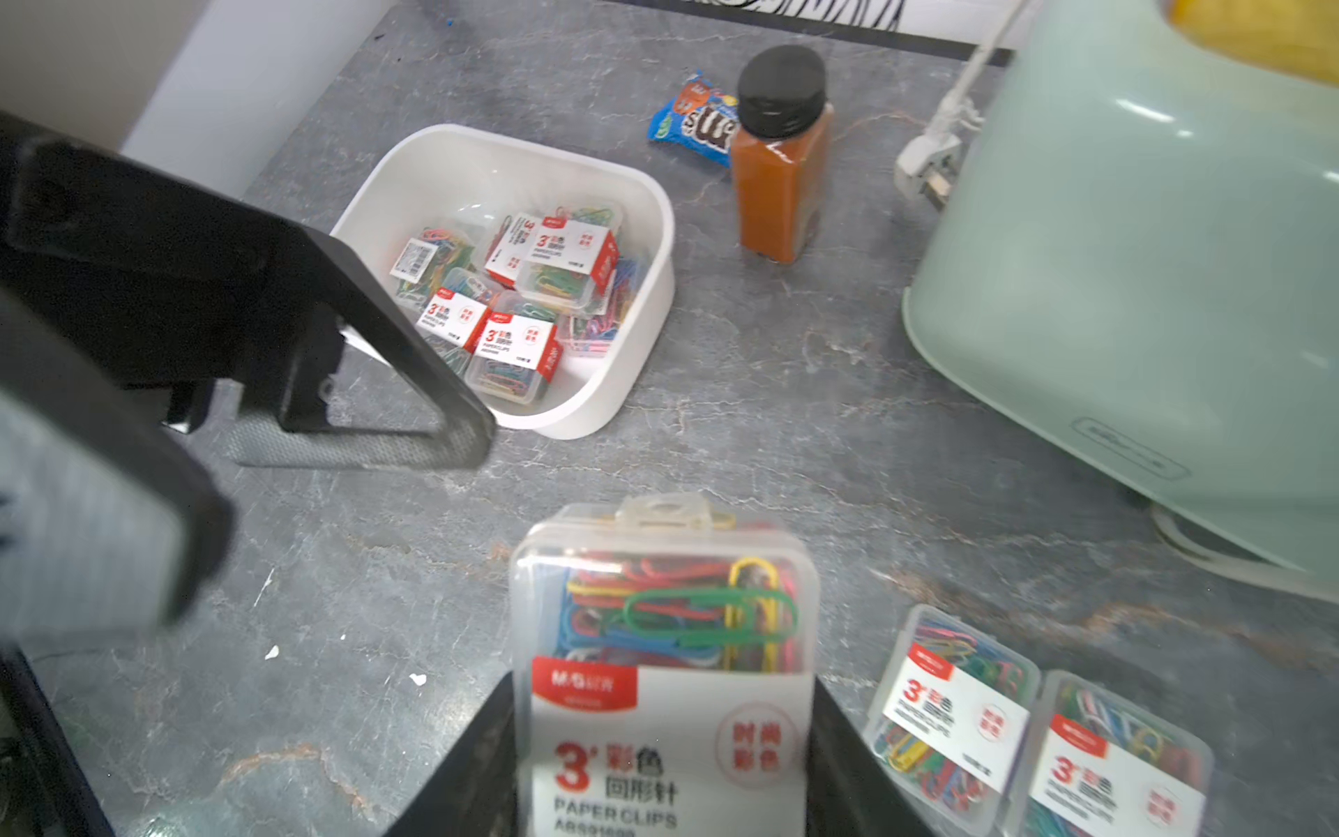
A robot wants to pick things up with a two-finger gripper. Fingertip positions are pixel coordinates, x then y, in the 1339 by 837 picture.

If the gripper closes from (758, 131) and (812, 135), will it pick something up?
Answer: No

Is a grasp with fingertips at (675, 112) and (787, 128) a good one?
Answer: No

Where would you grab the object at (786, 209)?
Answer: [[729, 120], [838, 155]]

